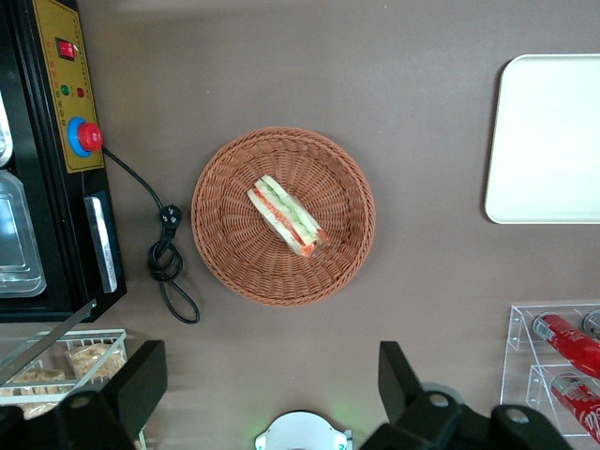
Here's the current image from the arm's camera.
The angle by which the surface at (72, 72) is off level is 88 deg.
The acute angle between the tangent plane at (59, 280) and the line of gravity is 83 deg.
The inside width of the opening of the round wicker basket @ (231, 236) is 27.5 centimeters.
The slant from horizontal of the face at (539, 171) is 0 deg.
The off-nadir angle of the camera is 15 deg.
